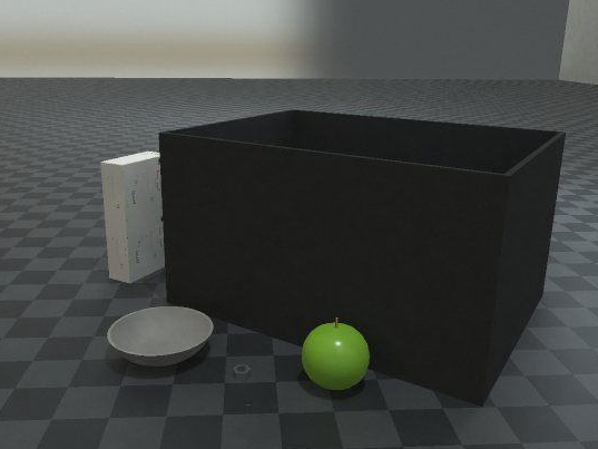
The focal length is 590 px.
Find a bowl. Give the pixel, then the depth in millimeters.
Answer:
[160,334], 661 millimeters

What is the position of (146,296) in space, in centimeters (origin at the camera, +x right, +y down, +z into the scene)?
(-20.1, 9.5, 76.8)

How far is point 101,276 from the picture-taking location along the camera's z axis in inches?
32.62

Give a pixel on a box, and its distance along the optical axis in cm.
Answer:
(133,215), 78.9 cm

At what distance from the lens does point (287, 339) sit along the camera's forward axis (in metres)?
0.66

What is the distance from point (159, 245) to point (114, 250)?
7.0cm

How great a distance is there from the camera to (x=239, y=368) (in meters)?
0.60

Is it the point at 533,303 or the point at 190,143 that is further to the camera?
the point at 533,303

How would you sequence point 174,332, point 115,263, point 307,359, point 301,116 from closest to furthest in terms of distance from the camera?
point 307,359
point 174,332
point 115,263
point 301,116

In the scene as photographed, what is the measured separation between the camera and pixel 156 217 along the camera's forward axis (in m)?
0.83

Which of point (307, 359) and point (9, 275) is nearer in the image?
point (307, 359)

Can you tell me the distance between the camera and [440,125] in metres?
0.81

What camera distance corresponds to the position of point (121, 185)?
0.77m

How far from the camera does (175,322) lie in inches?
26.38

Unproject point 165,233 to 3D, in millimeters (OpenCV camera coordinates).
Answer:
(-166, 11, 723)

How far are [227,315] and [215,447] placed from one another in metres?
0.22

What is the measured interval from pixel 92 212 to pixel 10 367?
1.867 ft

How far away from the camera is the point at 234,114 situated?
8.683ft

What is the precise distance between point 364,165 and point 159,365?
28.7 centimetres
